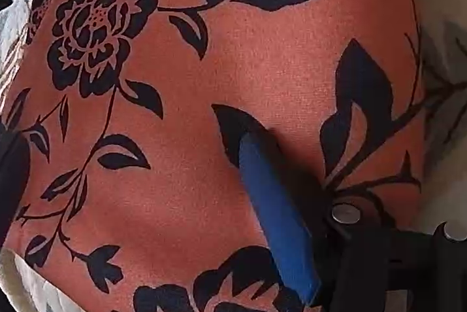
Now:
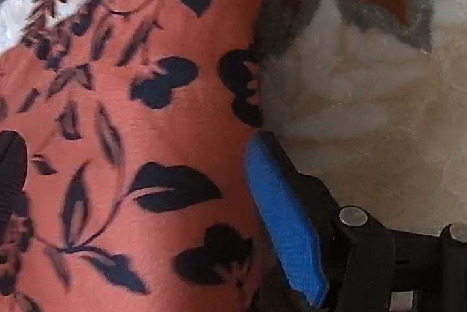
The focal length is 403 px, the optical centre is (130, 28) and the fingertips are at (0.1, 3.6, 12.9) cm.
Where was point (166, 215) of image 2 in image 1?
out of view
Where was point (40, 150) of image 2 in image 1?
out of view
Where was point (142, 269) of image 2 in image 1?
out of view
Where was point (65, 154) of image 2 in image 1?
out of view
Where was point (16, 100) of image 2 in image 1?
out of view
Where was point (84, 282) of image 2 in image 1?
[230, 29]
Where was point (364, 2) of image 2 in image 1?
out of view
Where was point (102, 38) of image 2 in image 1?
out of view
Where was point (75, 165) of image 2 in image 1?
out of view
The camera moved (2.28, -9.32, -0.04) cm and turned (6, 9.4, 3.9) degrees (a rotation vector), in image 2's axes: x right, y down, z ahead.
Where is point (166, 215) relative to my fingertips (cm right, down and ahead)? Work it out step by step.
Same point in image 1: out of view, so can't triangulate
Depth by eye: about 12.1 cm
Right of the camera: about 1.1 cm
Down from the camera: about 6.1 cm
Offset = (right, down, depth) - fingertips = (1.1, 6.1, 12.1) - (0.1, 3.6, 12.9) = (1.0, 2.5, -0.8) cm
Is that point where the fingertips would close? no
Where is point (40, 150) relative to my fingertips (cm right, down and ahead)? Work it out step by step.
Same point in image 1: out of view, so can't triangulate
Depth by eye: about 19.1 cm
Right of the camera: about -4.5 cm
Down from the camera: about 6.0 cm
Offset = (right, down, depth) - fingertips = (-4.5, 6.0, 19.1) - (0.1, 3.6, 12.9) = (-4.6, 2.4, 6.2) cm
Is that point where the fingertips would close? no
